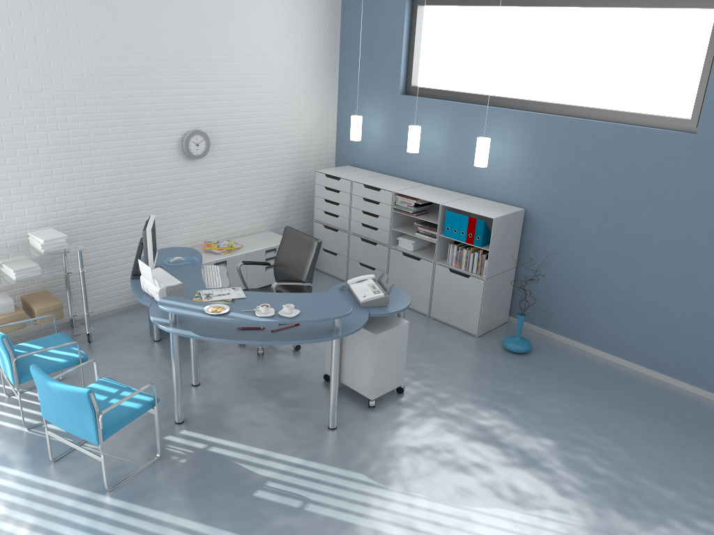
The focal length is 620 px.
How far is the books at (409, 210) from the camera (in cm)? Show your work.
Opposite edges: (394, 209), (428, 210)
Actual span ≈ 33.7 cm
Apparent span = sqrt((428 - 394)^2 + (210 - 209)^2) = 34 px
Depth = focal length * actual span / apparent span = 620 * 33.7 / 34 = 614.5 cm
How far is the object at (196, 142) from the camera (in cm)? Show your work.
Opposite edges: (196, 129), (196, 158)
Actual span ≈ 28.1 cm
Apparent span = 158 - 129 = 29 px
Depth = focal length * actual span / apparent span = 620 * 28.1 / 29 = 600.8 cm
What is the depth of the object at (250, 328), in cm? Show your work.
Opposite edges: (237, 328), (264, 328)
Actual span ≈ 17.6 cm
Apparent span = 264 - 237 = 27 px
Depth = focal length * actual span / apparent span = 620 * 17.6 / 27 = 404.1 cm
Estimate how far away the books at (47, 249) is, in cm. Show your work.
Opposite edges: (31, 247), (68, 248)
Actual span ≈ 29.6 cm
Apparent span = sqrt((68 - 31)^2 + (248 - 247)^2) = 37 px
Depth = focal length * actual span / apparent span = 620 * 29.6 / 37 = 496.0 cm
